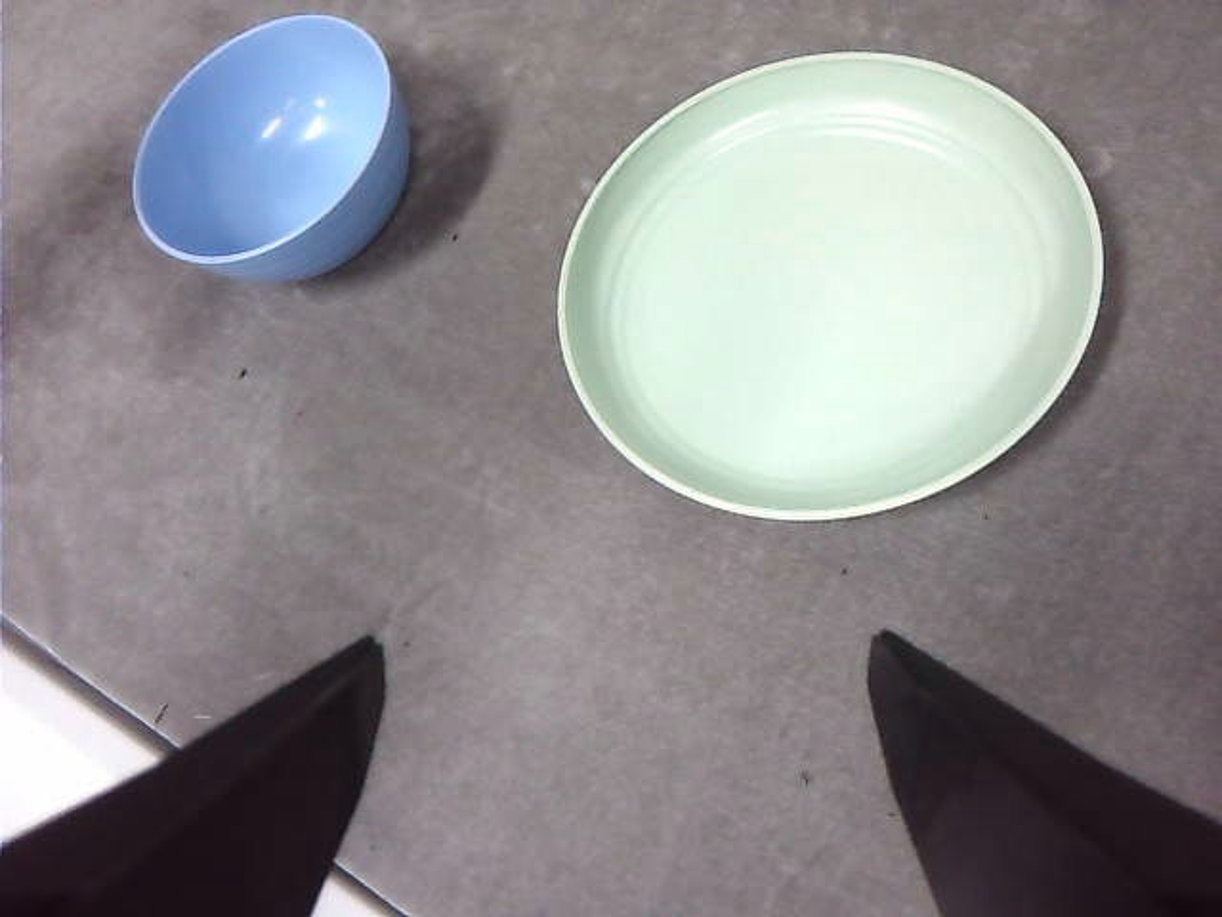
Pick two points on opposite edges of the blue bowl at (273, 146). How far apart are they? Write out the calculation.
True span: about 13.3 cm
Edge pixels: (138, 149), (411, 149)
Span in the image = 411 - 138 = 273 px
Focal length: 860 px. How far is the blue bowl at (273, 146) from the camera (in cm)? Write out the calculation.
Depth = focal length * true span / span in the image = 860 * 13.3 / 273 = 41.9 cm
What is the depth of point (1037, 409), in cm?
29.0
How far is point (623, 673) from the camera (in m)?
0.318
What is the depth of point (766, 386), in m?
0.342
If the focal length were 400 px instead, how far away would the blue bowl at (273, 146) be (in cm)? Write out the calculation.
Depth = focal length * true span / span in the image = 400 * 13.3 / 273 = 19.5 cm
